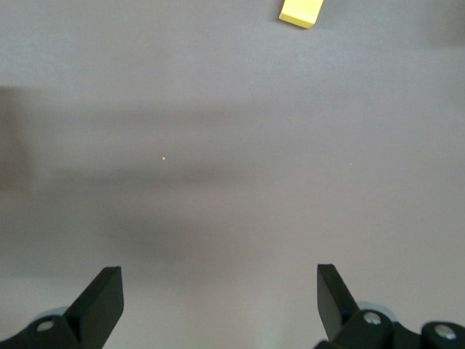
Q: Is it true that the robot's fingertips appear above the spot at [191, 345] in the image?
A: Yes.
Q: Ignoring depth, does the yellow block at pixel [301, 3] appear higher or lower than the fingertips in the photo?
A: The yellow block at pixel [301, 3] is higher in the photo.
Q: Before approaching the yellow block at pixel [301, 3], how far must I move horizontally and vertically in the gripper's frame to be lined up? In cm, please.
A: Move the gripper 9.4cm right and 22.3cm up.
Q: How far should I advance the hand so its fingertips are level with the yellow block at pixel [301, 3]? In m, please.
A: Estimated 0.307m.
